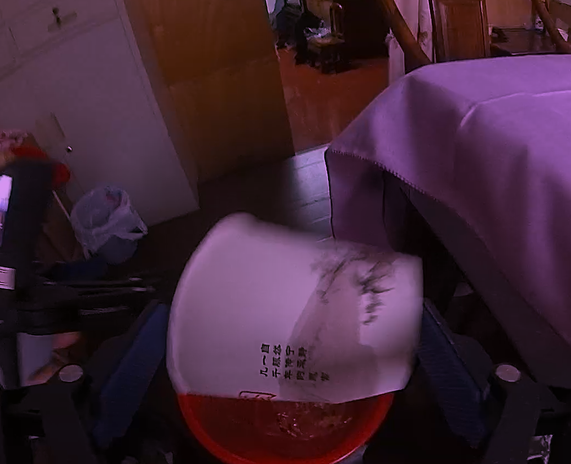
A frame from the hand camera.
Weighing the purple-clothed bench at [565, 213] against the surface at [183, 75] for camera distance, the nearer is the purple-clothed bench at [565, 213].
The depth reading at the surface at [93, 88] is 37 inches.
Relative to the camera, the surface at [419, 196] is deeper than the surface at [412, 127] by 2 inches.
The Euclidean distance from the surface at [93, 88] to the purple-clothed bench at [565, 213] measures 48 inches.
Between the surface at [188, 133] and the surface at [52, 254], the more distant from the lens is the surface at [188, 133].
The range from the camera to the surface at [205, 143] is 63 inches.
